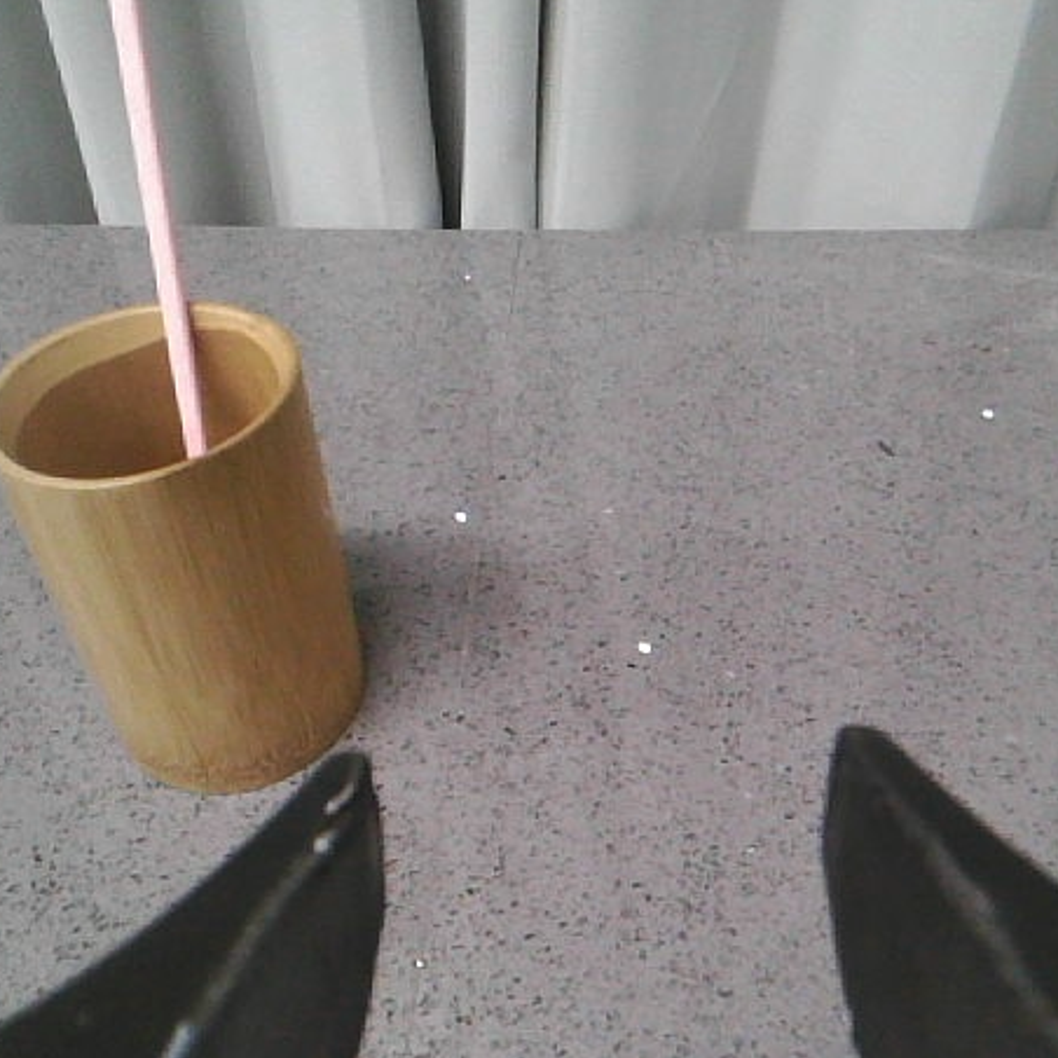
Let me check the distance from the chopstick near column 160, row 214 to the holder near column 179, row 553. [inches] Approx. 3.8 inches.
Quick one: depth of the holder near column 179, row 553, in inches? Approx. 11.3 inches.
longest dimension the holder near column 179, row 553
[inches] Approx. 5.7 inches.
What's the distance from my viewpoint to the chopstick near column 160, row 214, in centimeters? Approx. 31.7 centimeters.
